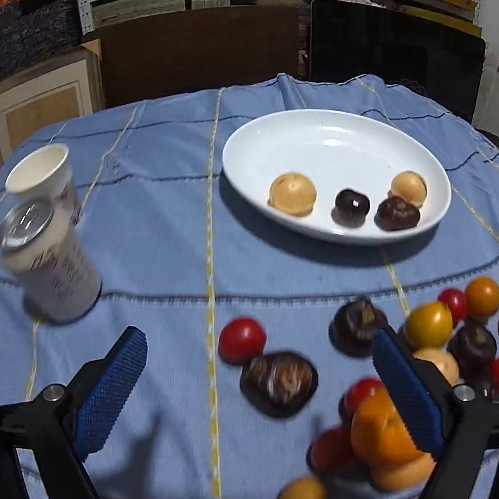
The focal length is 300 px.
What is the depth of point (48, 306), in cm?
19.5
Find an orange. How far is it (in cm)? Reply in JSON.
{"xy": [381, 438], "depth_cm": 11.4}
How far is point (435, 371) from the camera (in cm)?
7.8
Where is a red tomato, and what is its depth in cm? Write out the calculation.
Pixel: (242, 340)
Edges: (239, 366), (245, 316)
Span in pixels = sqrt((245 - 239)^2 + (366 - 316)^2) = 50 px
Physical span ≈ 3.4 cm
Distance = focal length * physical span / span in pixels = 300 * 3.4 / 50 = 20.4 cm
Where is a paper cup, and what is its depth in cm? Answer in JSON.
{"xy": [40, 176], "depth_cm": 22.7}
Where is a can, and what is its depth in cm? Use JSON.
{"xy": [50, 265], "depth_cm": 17.4}
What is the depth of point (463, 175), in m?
0.354
